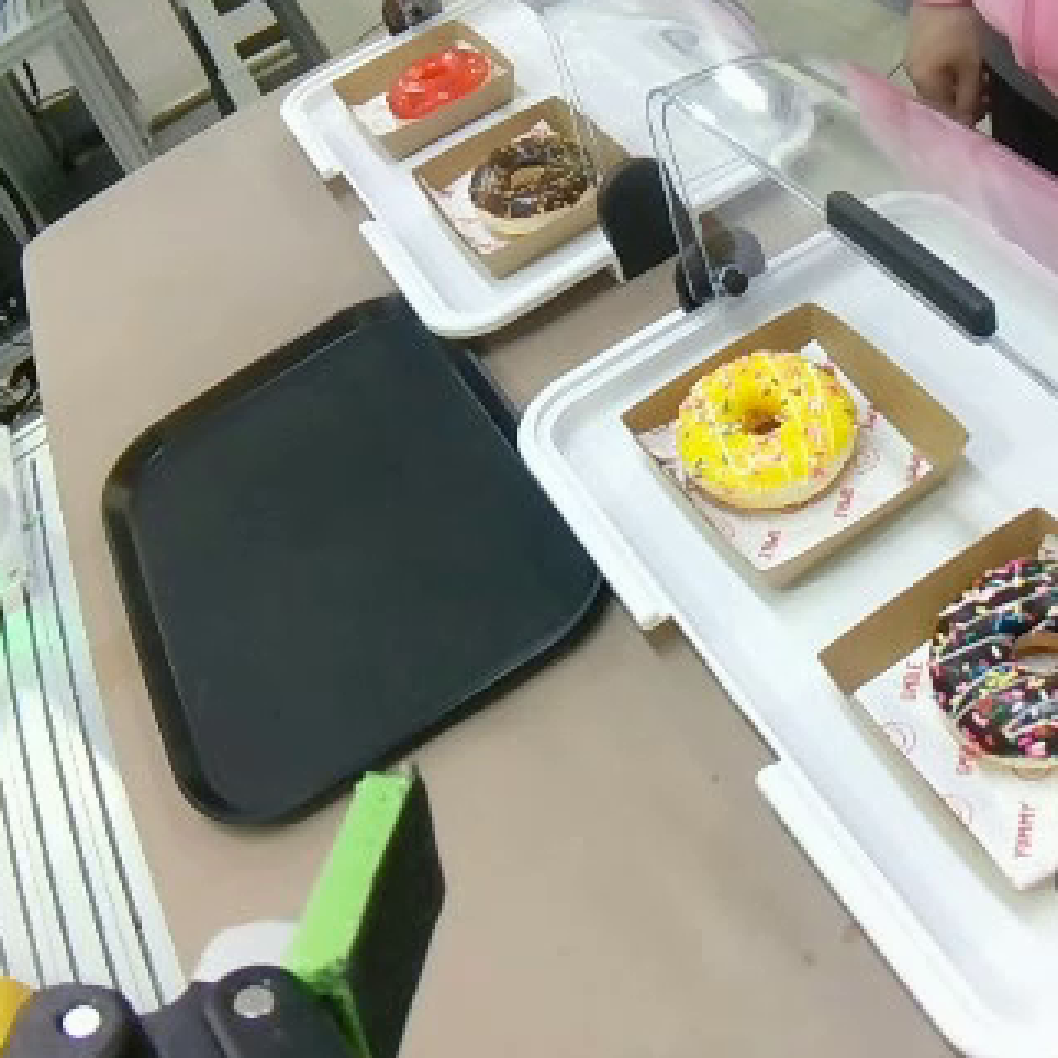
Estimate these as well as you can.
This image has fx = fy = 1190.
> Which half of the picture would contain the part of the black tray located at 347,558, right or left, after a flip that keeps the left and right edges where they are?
Left.
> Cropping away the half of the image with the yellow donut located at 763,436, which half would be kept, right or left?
Left.
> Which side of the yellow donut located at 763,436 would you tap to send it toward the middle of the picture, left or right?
Right.
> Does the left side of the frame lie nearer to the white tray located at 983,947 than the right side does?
No.
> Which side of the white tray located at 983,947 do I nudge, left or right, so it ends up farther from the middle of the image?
Left.
